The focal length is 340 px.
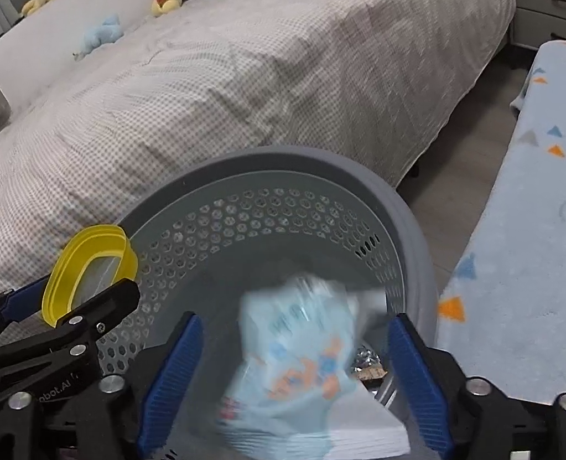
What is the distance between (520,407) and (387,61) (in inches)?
22.29

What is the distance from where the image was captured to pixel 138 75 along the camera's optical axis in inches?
17.59

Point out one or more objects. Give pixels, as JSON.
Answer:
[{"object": "blurred light-blue tissue pack", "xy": [296, 376]}]

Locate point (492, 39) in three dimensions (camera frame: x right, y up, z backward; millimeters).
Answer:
(619, 573, -753)

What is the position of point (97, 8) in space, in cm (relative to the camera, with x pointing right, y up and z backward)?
(-93.1, 108.8, -122.9)

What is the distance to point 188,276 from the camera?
331mm

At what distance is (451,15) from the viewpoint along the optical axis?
0.576m

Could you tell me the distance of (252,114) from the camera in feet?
1.273

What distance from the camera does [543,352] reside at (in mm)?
128

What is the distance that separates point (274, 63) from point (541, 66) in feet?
1.095

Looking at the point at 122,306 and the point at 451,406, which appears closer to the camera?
the point at 451,406

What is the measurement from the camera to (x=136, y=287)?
0.557ft

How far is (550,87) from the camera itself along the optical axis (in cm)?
25.4

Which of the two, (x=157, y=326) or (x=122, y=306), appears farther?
(x=157, y=326)

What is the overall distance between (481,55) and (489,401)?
0.990 m

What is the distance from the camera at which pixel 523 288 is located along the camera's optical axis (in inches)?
6.08

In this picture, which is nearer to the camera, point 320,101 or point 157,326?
point 157,326

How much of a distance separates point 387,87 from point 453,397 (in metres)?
0.560
